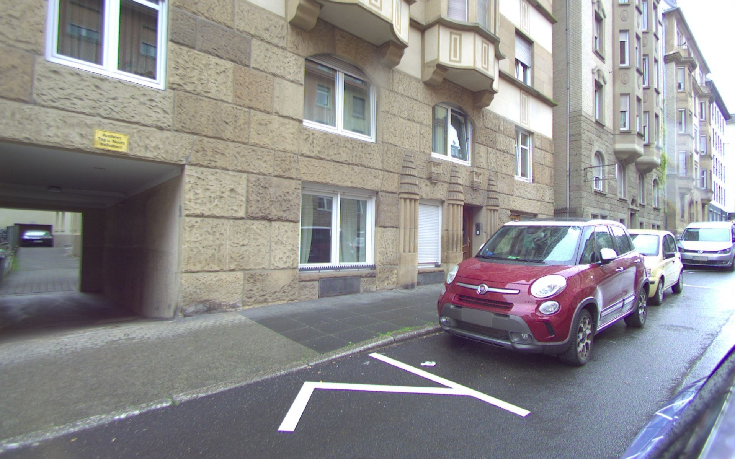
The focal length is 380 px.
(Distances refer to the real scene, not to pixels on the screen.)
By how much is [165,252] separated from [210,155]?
6.23ft

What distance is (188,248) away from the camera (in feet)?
19.2

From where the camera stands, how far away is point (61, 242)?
31.4m

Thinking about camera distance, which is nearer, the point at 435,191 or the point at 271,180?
the point at 271,180

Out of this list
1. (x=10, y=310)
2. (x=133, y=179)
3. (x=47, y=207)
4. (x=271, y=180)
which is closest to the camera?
(x=271, y=180)

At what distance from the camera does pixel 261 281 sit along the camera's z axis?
21.8 feet

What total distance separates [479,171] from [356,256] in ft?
15.1

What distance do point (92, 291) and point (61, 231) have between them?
25.1 meters

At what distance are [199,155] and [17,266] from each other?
61.1ft

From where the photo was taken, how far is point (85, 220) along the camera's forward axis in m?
12.6

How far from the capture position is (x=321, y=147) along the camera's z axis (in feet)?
24.6

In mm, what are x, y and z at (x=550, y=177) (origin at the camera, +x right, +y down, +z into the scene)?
(7065, -1720, 14279)

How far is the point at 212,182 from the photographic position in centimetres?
613

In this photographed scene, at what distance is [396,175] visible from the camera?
8.85 m

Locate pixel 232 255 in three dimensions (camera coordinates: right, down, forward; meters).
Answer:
(-2.16, 0.48, 6.32)

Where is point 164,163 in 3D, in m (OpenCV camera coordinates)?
(-3.15, -0.94, 6.06)

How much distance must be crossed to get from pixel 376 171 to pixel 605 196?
1496 cm

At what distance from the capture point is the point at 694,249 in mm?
14438

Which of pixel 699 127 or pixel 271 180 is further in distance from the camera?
pixel 699 127

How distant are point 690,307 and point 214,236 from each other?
880 cm

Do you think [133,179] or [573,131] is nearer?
[133,179]

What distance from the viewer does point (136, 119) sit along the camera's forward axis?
5418 millimetres

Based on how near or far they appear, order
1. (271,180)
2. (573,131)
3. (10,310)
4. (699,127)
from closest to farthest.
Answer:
(271,180), (10,310), (573,131), (699,127)
